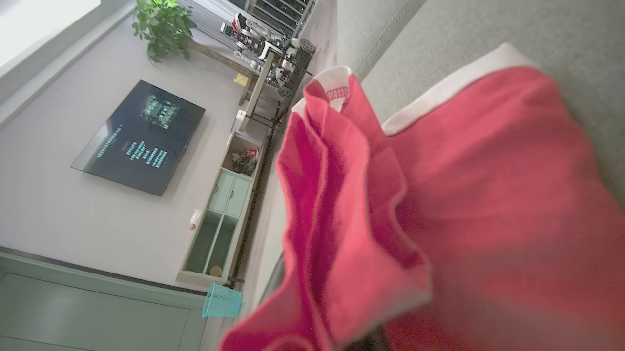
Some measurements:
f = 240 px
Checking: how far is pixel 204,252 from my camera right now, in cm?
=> 207.3 cm
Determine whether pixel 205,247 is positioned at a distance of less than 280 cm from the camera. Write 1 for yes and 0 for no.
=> 1
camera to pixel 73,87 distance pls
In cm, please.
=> 233.3 cm
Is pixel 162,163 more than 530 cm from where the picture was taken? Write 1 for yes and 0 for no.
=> 0
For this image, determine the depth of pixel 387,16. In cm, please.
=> 42.0 cm
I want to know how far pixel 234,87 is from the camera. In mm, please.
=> 3303 mm
